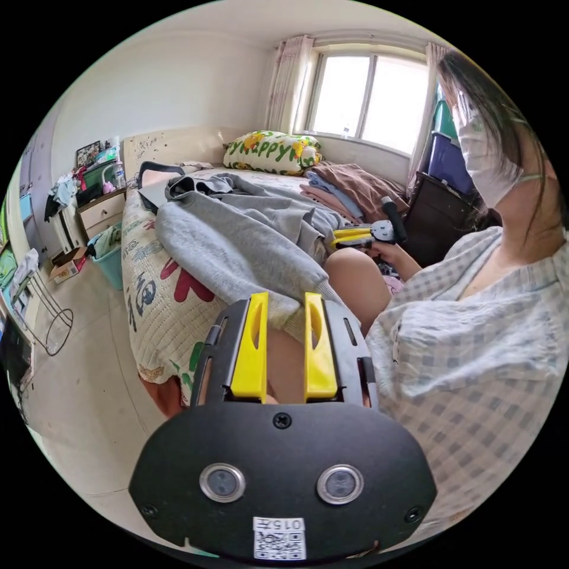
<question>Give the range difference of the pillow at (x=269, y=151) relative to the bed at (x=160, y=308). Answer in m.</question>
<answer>By about 1.133 m.</answer>
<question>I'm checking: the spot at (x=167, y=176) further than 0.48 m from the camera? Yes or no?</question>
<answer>Yes.</answer>
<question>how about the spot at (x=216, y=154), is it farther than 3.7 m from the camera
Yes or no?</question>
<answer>No.</answer>
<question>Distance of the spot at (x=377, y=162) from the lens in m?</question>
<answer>Its depth is about 1.266 m.</answer>
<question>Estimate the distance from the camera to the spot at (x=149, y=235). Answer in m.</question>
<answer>It's about 0.354 m away.</answer>
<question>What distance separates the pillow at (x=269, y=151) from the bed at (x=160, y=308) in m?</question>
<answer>Best guess: 1.832 m.</answer>
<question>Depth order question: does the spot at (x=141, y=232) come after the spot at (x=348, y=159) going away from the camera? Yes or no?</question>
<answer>No.</answer>
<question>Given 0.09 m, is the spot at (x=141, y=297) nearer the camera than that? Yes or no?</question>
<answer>No.</answer>
